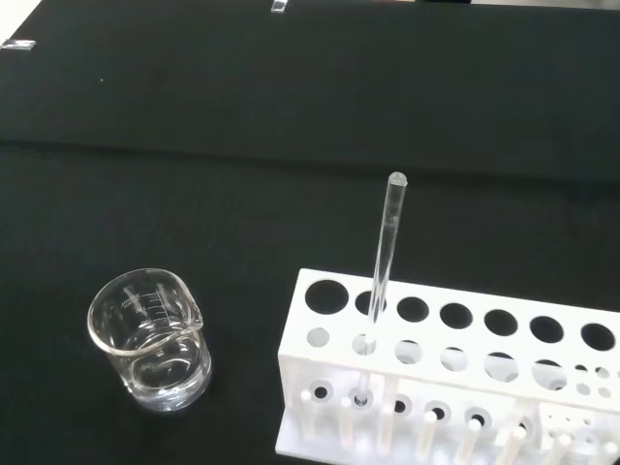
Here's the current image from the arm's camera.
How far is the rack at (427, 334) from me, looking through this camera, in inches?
15.1 in
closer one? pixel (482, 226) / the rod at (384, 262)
The rod at (384, 262)
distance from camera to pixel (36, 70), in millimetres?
751 mm
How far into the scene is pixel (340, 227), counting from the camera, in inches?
22.3 in
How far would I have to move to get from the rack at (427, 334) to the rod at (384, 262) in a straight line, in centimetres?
11.0 cm
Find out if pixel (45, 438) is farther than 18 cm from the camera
Yes
